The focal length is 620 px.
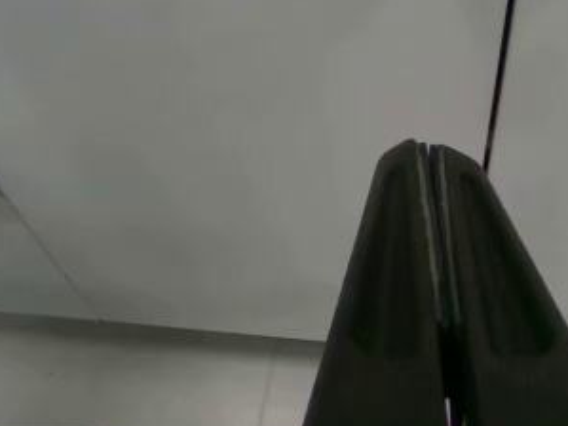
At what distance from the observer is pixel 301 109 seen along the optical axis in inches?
16.39

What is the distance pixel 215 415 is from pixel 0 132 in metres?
0.422

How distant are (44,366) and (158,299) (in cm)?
22.5

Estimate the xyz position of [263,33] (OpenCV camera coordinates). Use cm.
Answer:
(-1.1, -10.6, 36.7)

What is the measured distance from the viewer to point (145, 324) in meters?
0.758

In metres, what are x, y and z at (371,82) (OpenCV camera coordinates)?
(0.056, -0.082, 0.386)

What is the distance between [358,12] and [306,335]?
0.448 meters

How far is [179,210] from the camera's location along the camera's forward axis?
0.542 metres

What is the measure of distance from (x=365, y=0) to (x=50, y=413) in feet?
2.158

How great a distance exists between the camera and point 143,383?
2.610 feet

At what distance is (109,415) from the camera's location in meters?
0.779

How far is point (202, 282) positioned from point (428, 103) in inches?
13.42

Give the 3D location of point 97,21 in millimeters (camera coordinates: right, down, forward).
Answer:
(-108, -113, 382)

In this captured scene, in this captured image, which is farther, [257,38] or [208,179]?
[208,179]

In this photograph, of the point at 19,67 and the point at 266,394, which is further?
the point at 266,394

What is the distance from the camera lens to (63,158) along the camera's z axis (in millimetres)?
502

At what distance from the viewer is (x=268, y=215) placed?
1.744ft

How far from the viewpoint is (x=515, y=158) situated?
0.422m

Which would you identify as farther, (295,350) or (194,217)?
(295,350)

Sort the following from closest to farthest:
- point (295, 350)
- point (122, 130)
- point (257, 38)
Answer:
1. point (257, 38)
2. point (122, 130)
3. point (295, 350)

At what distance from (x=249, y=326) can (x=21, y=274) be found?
0.241 metres

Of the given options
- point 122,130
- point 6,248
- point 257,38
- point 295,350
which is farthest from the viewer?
point 295,350

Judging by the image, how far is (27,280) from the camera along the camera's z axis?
69.8cm
